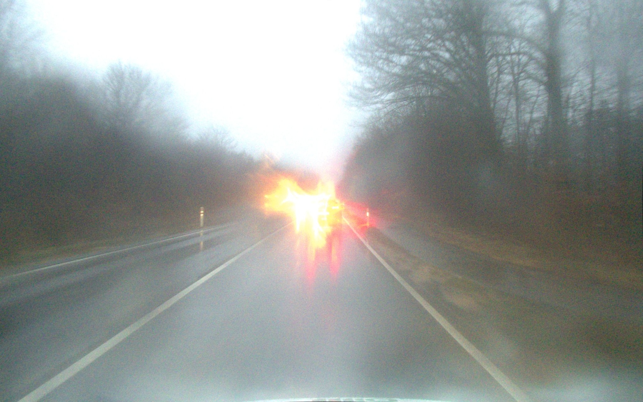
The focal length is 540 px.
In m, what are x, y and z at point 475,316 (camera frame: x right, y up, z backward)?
(2.00, -1.52, -7.26)

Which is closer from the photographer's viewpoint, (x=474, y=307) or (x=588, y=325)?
(x=588, y=325)

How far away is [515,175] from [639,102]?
862 centimetres

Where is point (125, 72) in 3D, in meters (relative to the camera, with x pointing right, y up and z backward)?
(-14.37, 8.51, -38.54)

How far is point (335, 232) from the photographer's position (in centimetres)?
2465

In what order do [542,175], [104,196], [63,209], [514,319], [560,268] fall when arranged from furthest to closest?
1. [104,196]
2. [63,209]
3. [542,175]
4. [560,268]
5. [514,319]

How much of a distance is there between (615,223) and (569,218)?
1.39 m

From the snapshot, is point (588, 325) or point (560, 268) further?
point (560, 268)

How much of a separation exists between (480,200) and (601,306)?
2474cm

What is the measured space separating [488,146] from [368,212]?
7.58 meters

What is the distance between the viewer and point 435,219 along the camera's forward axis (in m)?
44.2

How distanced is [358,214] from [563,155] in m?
12.3

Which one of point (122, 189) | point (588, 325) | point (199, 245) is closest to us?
point (588, 325)

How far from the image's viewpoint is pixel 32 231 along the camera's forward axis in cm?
2076

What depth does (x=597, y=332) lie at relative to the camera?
5.26 metres

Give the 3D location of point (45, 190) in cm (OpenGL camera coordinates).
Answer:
(-1208, 28, -2319)

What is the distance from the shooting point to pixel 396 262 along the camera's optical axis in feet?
44.9

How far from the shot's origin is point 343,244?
2452 cm

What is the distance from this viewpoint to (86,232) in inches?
990

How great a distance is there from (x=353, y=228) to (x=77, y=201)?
1268 cm

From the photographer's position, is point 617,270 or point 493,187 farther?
point 493,187

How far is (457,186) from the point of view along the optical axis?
1538 inches

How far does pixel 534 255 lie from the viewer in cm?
1460
